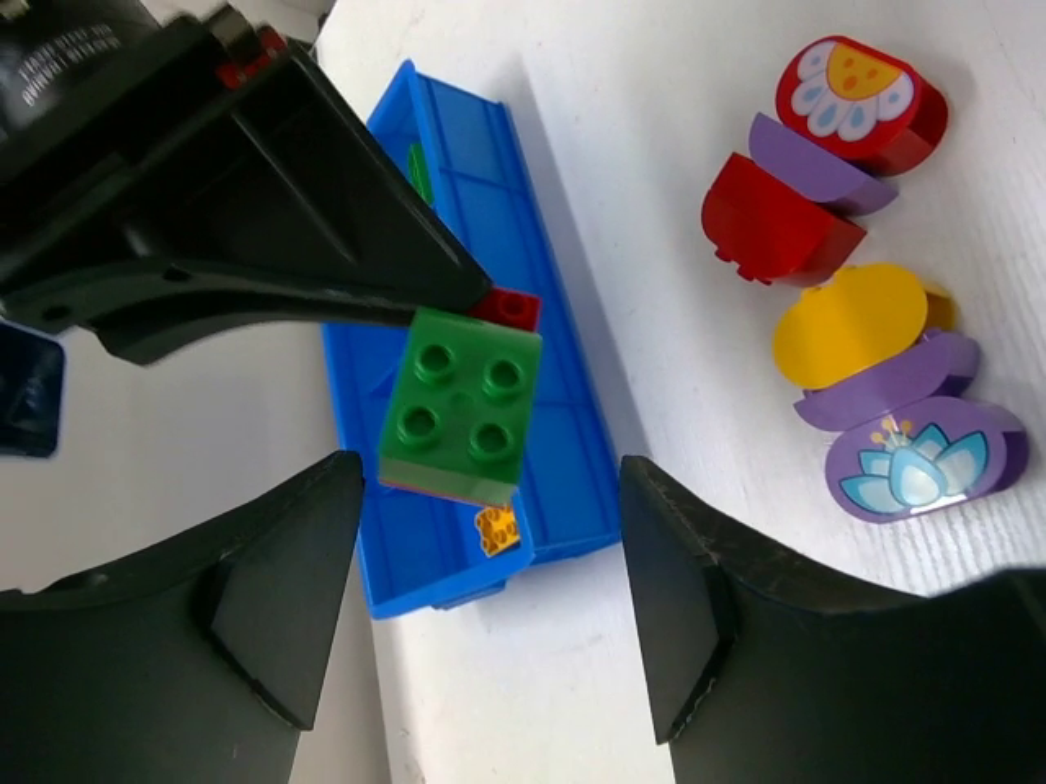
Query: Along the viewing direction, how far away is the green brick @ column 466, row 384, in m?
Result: The camera is 0.148 m from the green brick @ column 466, row 384.
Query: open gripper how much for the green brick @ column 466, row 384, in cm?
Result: It's about 3.1 cm across.
